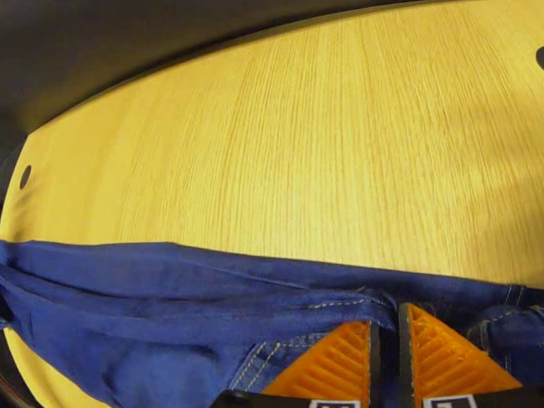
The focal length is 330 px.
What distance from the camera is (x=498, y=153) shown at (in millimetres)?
174

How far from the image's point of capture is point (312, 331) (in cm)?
16.6

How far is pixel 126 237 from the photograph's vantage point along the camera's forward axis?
0.926ft

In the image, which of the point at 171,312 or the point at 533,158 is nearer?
the point at 533,158

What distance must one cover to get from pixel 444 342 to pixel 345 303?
6.5cm

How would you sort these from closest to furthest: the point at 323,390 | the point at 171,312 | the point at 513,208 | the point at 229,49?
the point at 323,390, the point at 513,208, the point at 171,312, the point at 229,49

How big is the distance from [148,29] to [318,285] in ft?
1.172

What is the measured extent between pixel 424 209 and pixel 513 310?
0.090 m

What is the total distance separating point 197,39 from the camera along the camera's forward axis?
1.104 feet

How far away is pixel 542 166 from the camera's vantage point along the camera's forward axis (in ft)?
0.513

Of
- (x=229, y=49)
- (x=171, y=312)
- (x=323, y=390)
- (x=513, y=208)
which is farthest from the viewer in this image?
(x=229, y=49)

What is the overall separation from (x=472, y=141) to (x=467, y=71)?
0.082 meters

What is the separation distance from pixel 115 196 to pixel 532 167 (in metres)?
0.369

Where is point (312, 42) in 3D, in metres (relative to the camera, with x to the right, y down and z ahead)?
(0.030, -0.184, 0.292)

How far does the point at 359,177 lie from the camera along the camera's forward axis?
0.211 m

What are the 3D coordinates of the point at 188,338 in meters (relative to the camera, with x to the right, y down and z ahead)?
(-0.065, 0.102, 0.201)

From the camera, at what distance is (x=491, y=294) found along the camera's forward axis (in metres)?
0.143

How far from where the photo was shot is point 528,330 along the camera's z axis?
0.371 ft

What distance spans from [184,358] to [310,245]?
0.132 m

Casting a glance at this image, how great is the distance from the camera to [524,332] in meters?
0.114

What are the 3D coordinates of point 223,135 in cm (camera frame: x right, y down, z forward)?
(-4.5, -6.5, 27.9)

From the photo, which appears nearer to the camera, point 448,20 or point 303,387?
point 303,387

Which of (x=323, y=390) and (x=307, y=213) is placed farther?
(x=307, y=213)
